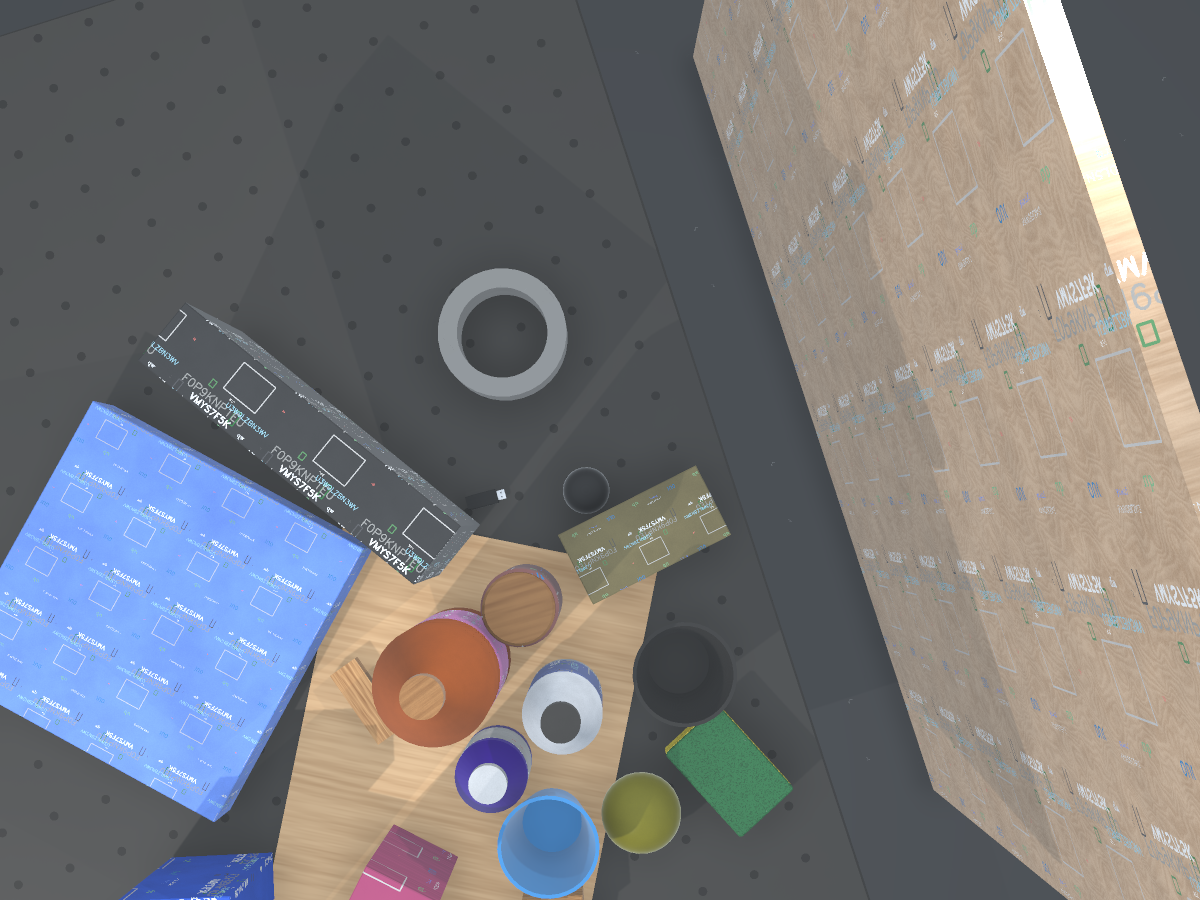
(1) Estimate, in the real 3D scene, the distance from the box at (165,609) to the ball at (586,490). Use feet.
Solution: 1.2
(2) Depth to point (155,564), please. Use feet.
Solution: 4.5
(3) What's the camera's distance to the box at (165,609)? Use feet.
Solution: 4.5
